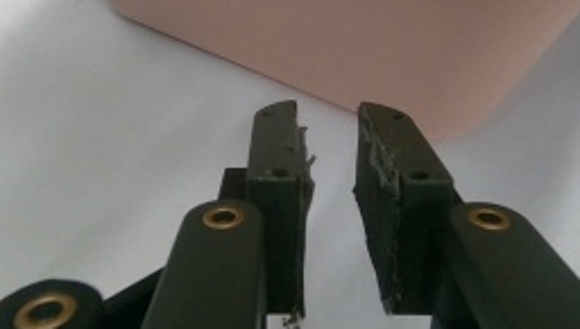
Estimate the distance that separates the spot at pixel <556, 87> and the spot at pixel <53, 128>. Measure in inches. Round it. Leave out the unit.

7

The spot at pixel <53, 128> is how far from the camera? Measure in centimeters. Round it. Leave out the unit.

16

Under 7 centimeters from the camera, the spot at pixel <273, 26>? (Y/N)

N

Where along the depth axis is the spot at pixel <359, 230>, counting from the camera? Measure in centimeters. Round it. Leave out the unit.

15

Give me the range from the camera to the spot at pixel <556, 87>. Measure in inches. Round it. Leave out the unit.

7

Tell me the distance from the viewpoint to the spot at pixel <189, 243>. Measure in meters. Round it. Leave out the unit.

0.07

